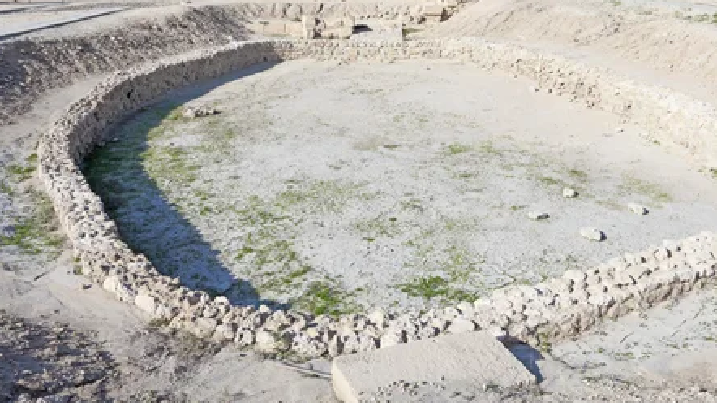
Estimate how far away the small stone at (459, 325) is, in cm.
624.4
